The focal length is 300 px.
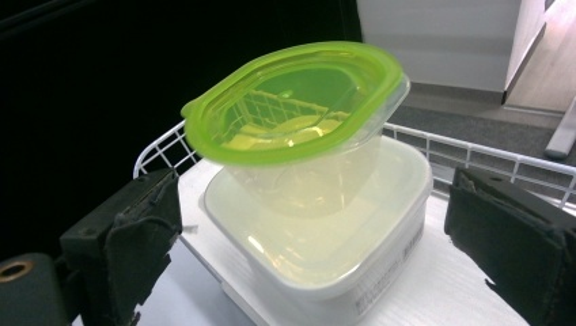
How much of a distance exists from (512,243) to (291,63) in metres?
0.149

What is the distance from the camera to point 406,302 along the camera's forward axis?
17.5cm

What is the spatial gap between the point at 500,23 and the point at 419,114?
20.60 inches

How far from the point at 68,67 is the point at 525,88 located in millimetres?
1978

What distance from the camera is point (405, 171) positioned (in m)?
0.168

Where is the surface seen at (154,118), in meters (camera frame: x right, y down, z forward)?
(-0.495, -0.168, 1.098)

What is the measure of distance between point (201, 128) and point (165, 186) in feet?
0.228

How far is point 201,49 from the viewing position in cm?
112.1

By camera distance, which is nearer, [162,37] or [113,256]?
[113,256]

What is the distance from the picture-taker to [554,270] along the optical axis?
2.40 inches

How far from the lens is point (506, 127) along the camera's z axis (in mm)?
1378

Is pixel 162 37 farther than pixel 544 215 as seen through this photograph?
Yes

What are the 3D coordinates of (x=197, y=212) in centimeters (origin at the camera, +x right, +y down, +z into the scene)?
(-8.6, 4.7, 28.5)

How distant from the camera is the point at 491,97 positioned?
150.8cm

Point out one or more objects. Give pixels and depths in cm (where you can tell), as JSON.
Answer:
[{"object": "white wire basket", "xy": [156, 154]}, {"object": "lime-green lid", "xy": [292, 101], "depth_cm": 18.3}, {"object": "white lidded box", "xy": [319, 231], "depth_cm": 15.5}]

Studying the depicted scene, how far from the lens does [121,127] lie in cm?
103.8

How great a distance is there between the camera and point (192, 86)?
1.147 m

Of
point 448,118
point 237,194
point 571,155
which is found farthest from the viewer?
point 448,118
